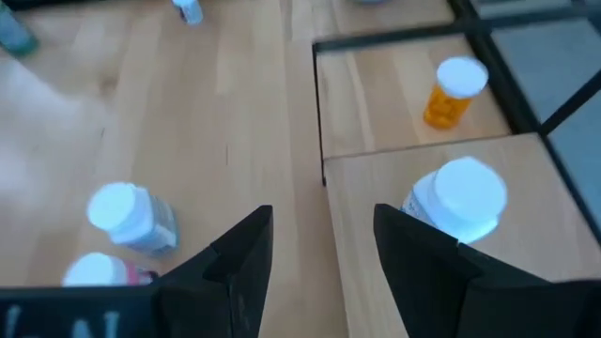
1. Give your best guess for how wide the orange bottle located at (462, 73) is.
Options: 0.022 meters | 0.013 meters | 0.007 meters | 0.038 meters
0.038 meters
2. Quick one: depth of the green bottle located at (17, 38)?
Options: 0.261 meters | 0.451 meters
0.451 meters
3. Depth of the white bottle located at (455, 200) from the viewer?
Options: 0.170 meters | 0.317 meters | 0.593 meters | 1.107 meters
0.170 meters
4. Let me know the depth of the orange bottle located at (462, 73).
Options: 0.196 meters | 0.289 meters | 0.133 meters
0.289 meters
